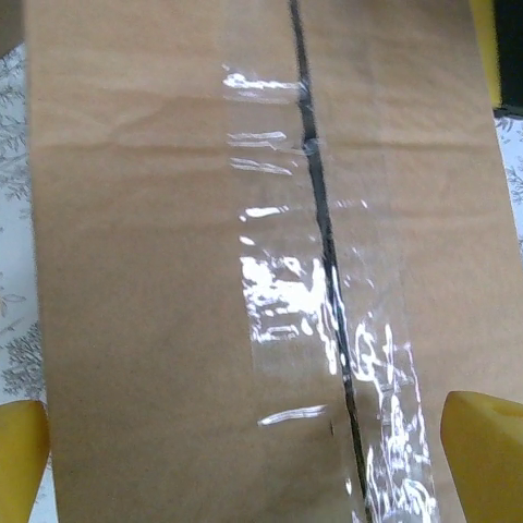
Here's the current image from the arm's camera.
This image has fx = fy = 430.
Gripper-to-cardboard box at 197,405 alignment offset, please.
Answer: left by 10mm, then up by 3mm
